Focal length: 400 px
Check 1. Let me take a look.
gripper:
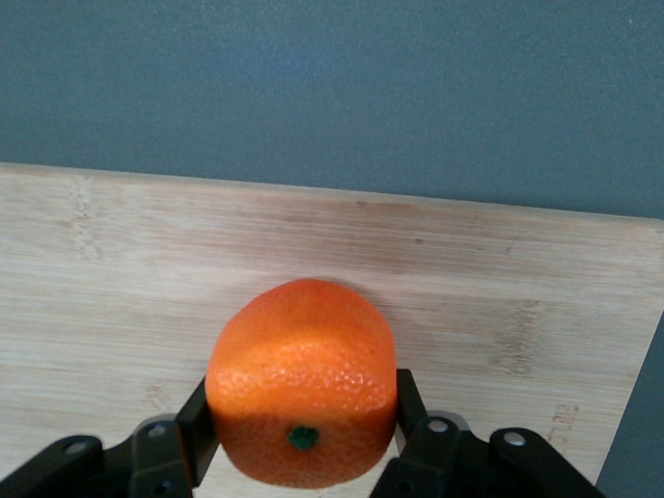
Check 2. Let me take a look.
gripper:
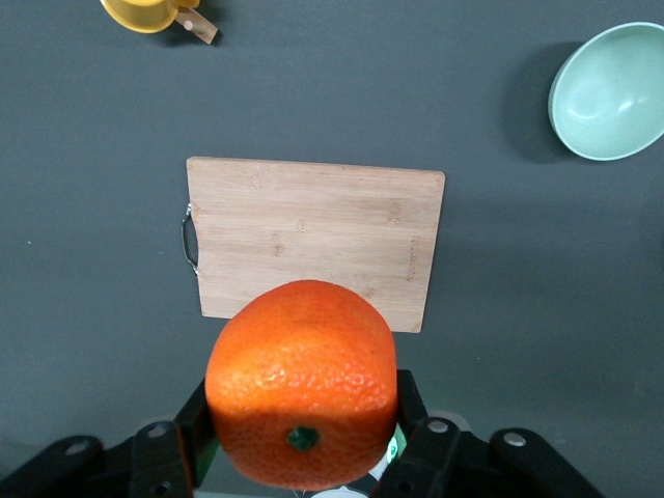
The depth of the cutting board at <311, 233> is 542 millimeters.
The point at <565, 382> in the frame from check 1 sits 176 millimeters from the camera.
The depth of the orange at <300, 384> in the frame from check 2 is 117 millimeters.
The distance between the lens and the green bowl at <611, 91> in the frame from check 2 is 455 millimeters.
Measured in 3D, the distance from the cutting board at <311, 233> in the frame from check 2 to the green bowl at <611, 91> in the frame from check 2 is 391 millimeters.
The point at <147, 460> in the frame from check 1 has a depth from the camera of 97 millimeters.
